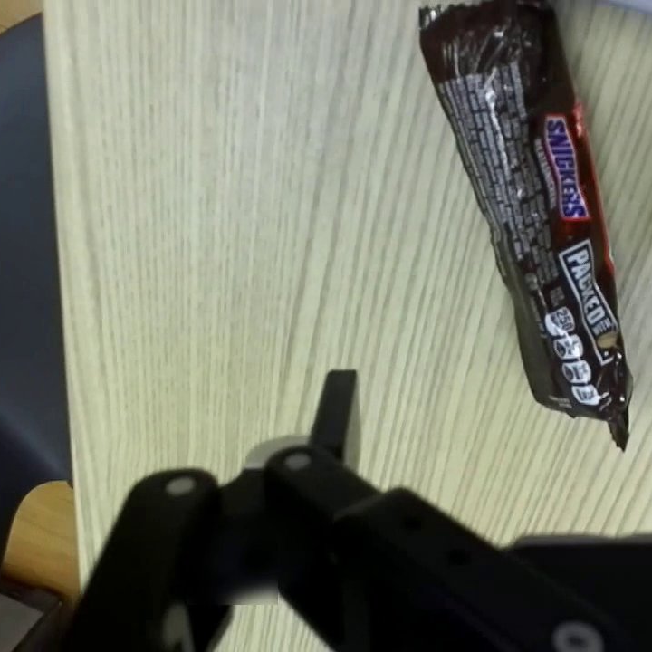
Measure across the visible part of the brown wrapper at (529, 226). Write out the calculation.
True size ≈ 3.3 cm
Edge pixels: (491, 237), (600, 206)
Size in pixels = √((600 − 491)² + (237 − 206)²) = 113 px
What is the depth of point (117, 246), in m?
0.244
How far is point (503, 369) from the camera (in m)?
0.234
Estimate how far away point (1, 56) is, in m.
0.532
